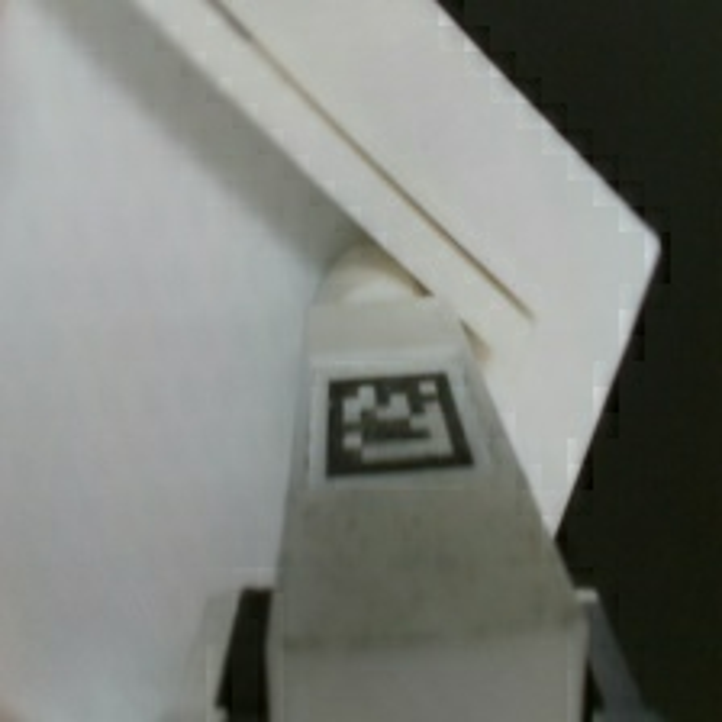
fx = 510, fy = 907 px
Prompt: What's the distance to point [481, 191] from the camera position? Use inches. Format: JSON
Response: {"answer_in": 4.1}

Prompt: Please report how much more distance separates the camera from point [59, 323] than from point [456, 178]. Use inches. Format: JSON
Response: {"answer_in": 1.1}

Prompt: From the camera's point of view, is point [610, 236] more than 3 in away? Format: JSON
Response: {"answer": true}

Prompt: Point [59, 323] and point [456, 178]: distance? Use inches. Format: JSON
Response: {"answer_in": 4.0}

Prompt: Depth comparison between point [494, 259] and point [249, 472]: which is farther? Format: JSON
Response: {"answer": "point [249, 472]"}

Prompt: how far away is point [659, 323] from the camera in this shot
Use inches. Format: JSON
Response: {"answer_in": 5.5}

